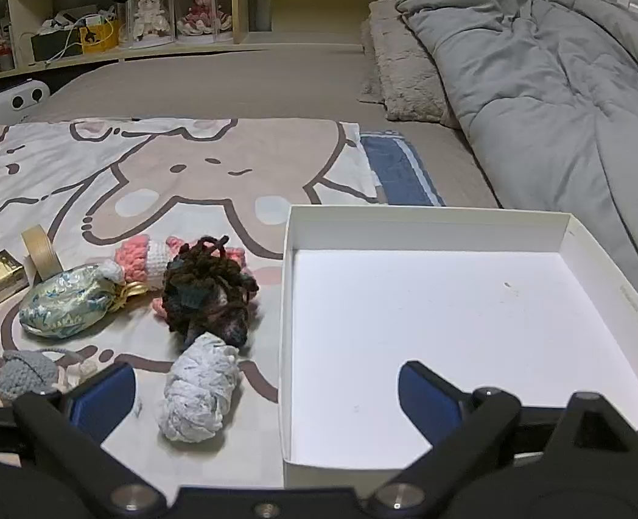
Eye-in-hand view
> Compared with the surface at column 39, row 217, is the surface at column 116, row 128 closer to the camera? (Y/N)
N
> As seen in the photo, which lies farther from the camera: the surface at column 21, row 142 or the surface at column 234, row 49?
surface at column 234, row 49
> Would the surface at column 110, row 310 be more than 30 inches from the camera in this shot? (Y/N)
N
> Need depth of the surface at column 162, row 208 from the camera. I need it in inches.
20.1
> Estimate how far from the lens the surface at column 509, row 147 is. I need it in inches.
22.8
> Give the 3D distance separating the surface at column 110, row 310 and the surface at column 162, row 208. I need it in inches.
7.0
